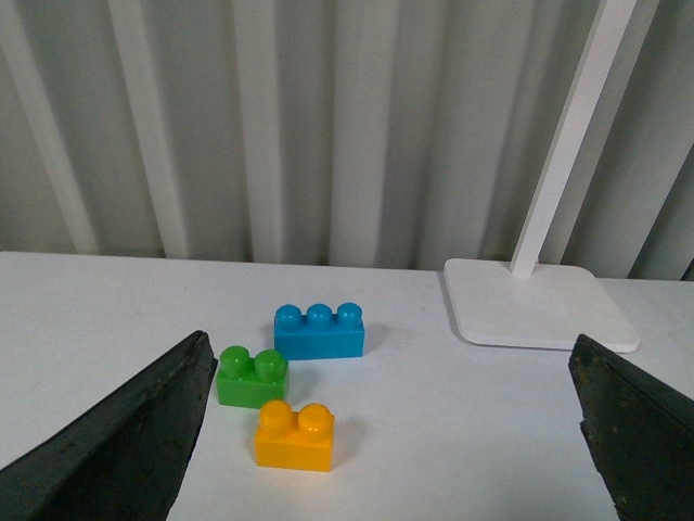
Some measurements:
fingertip move to the yellow block at pixel (294, 437):
left by 5cm, down by 23cm and forward by 15cm
